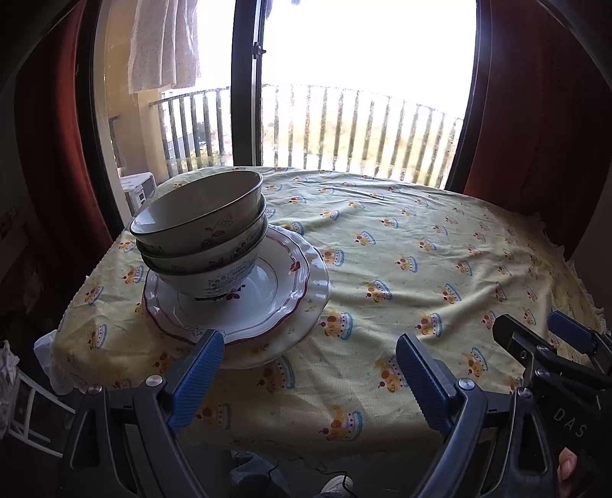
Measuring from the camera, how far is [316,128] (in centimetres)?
70.0

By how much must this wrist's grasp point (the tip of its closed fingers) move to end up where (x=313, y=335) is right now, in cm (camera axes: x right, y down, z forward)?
(0.6, 3.6, 11.1)

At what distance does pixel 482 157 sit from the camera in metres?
0.527

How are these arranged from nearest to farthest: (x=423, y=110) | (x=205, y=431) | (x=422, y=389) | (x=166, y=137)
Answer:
(x=422, y=389), (x=205, y=431), (x=423, y=110), (x=166, y=137)

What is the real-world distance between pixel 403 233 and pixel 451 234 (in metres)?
0.123

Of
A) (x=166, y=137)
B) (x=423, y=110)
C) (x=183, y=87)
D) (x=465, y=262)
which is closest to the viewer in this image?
(x=465, y=262)

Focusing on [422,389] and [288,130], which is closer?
[422,389]

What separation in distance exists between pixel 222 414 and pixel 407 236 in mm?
387

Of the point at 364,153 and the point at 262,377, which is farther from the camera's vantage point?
the point at 364,153

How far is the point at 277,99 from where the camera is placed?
2.067 feet

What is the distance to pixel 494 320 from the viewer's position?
261mm

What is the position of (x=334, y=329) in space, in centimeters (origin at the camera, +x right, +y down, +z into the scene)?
(2.8, 6.6, 24.6)

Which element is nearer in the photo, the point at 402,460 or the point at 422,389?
the point at 422,389

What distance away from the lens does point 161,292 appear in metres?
0.207

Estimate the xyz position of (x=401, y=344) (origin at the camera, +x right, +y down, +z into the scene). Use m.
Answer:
(0.045, 0.037, 0.104)

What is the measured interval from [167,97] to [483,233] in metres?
2.699

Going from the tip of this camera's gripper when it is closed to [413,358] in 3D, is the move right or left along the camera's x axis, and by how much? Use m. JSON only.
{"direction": "right", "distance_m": 0.046}

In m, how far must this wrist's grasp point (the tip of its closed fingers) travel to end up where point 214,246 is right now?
0.085

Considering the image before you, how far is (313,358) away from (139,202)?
1607mm

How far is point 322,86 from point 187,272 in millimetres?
745

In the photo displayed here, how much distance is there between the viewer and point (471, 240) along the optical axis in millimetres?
412

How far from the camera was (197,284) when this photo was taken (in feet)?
0.556

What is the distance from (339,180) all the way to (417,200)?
7.86 inches

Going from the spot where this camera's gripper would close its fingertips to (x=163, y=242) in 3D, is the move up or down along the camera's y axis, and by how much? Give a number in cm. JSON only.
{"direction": "up", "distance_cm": 5.2}

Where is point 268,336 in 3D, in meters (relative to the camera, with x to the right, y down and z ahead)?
(-0.033, 0.058, 0.190)

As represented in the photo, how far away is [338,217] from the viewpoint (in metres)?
0.412

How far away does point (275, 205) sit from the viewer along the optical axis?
0.435 m
